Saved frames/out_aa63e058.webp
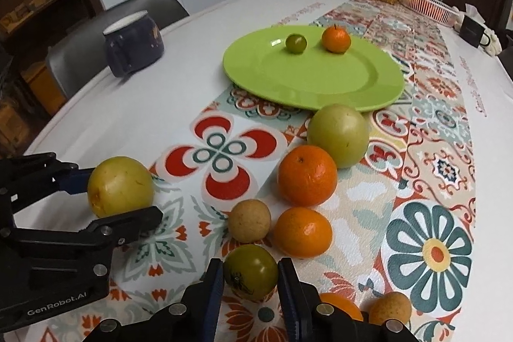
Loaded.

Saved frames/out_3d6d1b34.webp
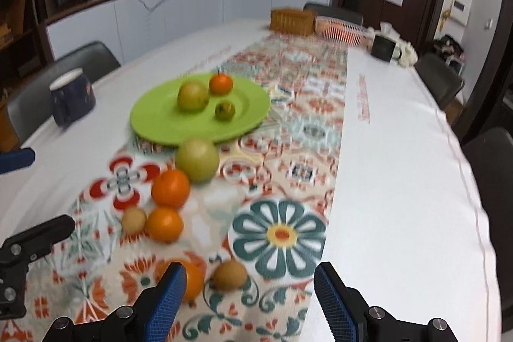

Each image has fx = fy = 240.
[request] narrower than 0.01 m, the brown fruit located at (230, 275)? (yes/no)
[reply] no
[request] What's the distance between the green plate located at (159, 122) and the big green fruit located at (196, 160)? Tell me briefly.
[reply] Best guess: 0.141 m.
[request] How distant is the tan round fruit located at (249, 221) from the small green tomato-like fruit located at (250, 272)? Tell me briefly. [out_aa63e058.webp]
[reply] 0.040 m or so.
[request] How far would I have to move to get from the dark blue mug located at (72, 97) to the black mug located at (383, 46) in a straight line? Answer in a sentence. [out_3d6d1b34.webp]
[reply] That's roughly 0.951 m.
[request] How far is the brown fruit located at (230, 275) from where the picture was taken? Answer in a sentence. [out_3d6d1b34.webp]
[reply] It's roughly 0.178 m from the lens.
